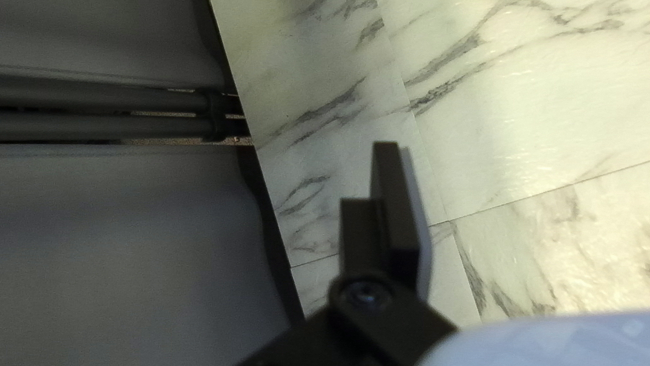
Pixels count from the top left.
**How far does the point at [46, 314] sit from the point at [119, 353]? Answer in centimetres. No need to be exact.**
6 cm

**Can you measure the point at [153, 256] to the point at [495, 282]? Answer in centimetres. No need to be exact.**
27 cm

**Estimate the depth separation of the point at [222, 180] relative to the point at [618, 255]. Answer in centimetres. No need to be exact.**
12 cm

**Estimate, in the real 3D scene, the distance from the point at [618, 255] to the point at [228, 256]. Answer in centimetres. No need to be exact.**
31 cm

**what depth is the point at [495, 282] at
Answer in centimetres. No need to be exact.**
52 cm

**Which one is less deep in the scene, the point at [153, 256] or the point at [228, 256]?**
the point at [153, 256]

**Given 20 cm, is the point at [119, 353] nearer the camera than that? Yes or no?**
no

